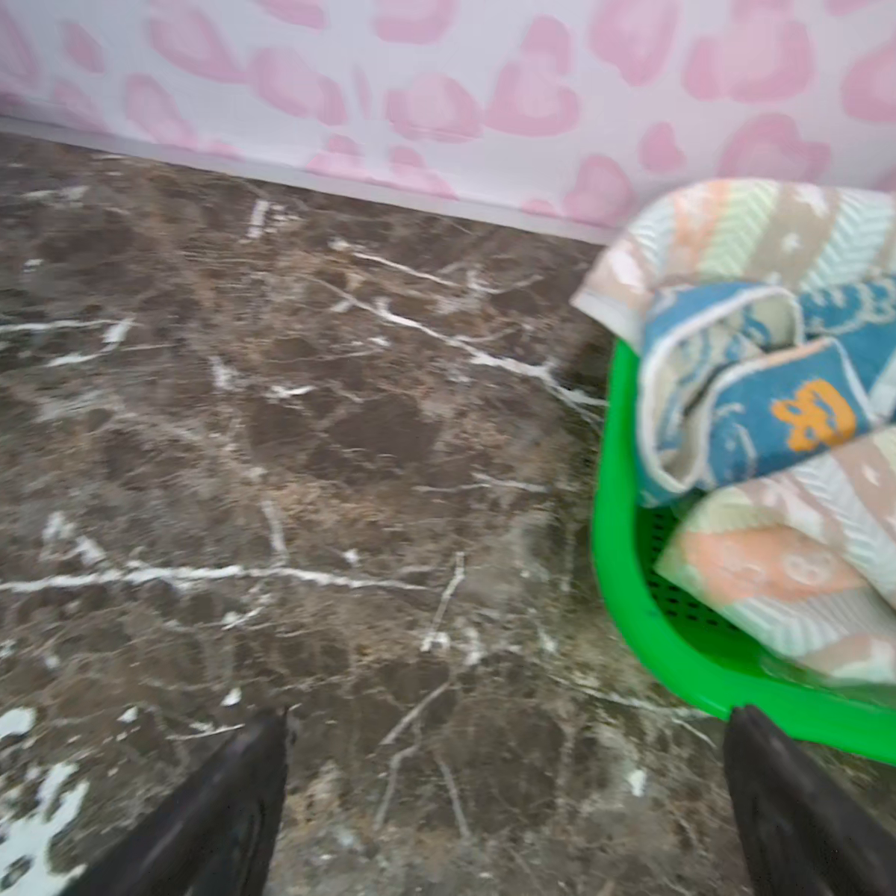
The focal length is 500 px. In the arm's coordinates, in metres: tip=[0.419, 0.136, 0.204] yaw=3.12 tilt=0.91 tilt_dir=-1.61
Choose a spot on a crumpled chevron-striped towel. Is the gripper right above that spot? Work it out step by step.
Crumpled chevron-striped towel: at (879, 232)
Going straight down, the gripper lands at: (490, 715)
Gap right in the image ≈ 0.218 m
Gap up in the image ≈ 0.229 m
Image right, in the arm's axes = (cos(yaw), sin(yaw)) = (cos(3.12), sin(3.12)) = (-1.000, 0.022)
Image up, in the arm's axes = (-sin(yaw), cos(yaw)) = (-0.022, -1.000)
Move = gap right × image right + gap up × image up = 0.218 × (-1.000, 0.022) + 0.229 × (-0.022, -1.000) = (-0.223, -0.224) m
New position = tip + move = (0.419, 0.136) + (-0.223, -0.224) = (0.196, -0.088) m
Length of the move = √((-0.223)² + (-0.224)²) = 0.316 m
Lined up (within 0.02 m)? 0.316 ≥ 0.02, so no
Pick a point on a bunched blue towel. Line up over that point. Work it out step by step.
Bunched blue towel: at (768, 419)
Going straight down, the gripper lands at: (490, 715)
Gap right in the image ≈ 0.147 m
Gap up in the image ≈ 0.131 m
Image right, in the arm's axes = (cos(yaw), sin(yaw)) = (cos(3.12), sin(3.12)) = (-1.000, 0.022)
Image up, in the arm's axes = (-sin(yaw), cos(yaw)) = (-0.022, -1.000)
Move = gap right × image right + gap up × image up = 0.147 × (-1.000, 0.022) + 0.131 × (-0.022, -1.000) = (-0.150, -0.128) m
New position = tip + move = (0.419, 0.136) + (-0.150, -0.128) = (0.269, 0.008) m
Length of the move = √((-0.150)² + (-0.128)²) = 0.197 m
Already lined up (within 0.02 m)? 0.197 ≥ 0.02, so no
